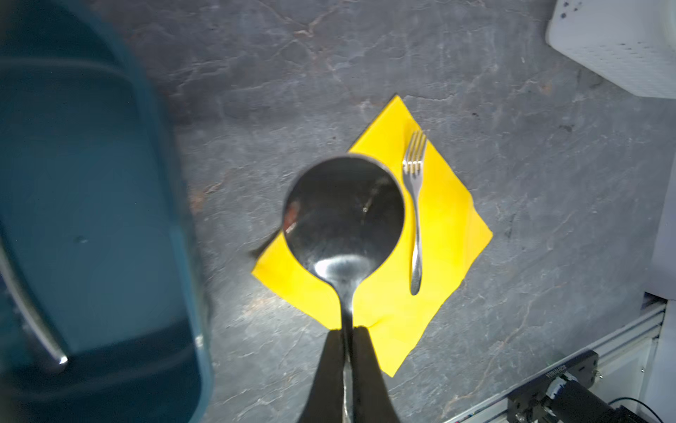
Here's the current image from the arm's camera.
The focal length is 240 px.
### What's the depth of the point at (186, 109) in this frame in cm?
17.3 centimetres

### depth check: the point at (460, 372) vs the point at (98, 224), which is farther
The point at (460, 372)

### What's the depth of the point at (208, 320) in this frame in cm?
20.7 centimetres

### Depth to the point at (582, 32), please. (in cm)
21.9 centimetres

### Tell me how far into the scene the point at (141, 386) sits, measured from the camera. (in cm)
18.2 centimetres

